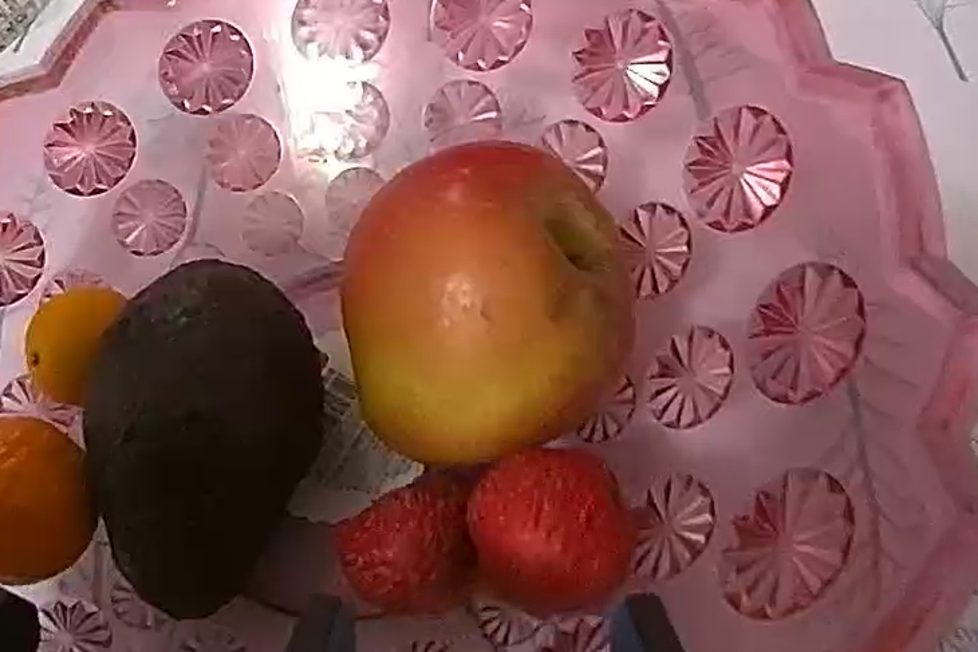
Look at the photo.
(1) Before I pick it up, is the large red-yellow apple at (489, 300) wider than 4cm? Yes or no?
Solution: yes
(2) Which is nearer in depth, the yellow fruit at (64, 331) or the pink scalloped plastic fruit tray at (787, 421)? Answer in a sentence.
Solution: Checking the yellow fruit at (64, 331) against the pink scalloped plastic fruit tray at (787, 421), the one with less depth is the pink scalloped plastic fruit tray.
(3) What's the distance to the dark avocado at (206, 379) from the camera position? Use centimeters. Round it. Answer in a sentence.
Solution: In camera coordinates, the dark avocado at (206, 379) has a depth of 16cm.
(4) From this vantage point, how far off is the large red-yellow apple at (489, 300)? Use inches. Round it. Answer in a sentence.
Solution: In camera coordinates, the large red-yellow apple at (489, 300) has a depth of 6in.
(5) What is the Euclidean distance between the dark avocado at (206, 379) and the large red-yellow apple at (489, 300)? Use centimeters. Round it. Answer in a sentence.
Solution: The large red-yellow apple at (489, 300) lies at a distance from the dark avocado at (206, 379) of about 6cm.
